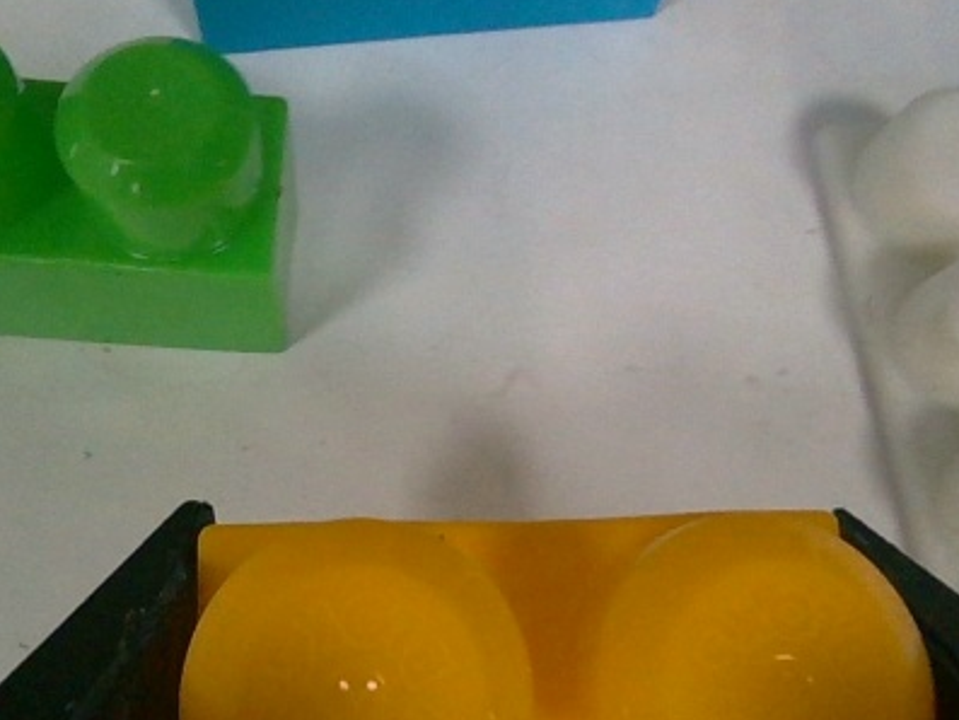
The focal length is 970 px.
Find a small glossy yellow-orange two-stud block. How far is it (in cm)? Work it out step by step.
Pixel: (419, 697)
Endpoints: (181, 707), (930, 693)
Size in the image = √((930 - 181)² + (707 - 693)²) = 749 px
True size ≈ 5.7 cm
Depth = focal length · true size / size in the image = 970 · 5.7 / 749 = 7.4 cm
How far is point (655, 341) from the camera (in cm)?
18.3
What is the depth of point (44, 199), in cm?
13.7
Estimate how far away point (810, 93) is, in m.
0.20
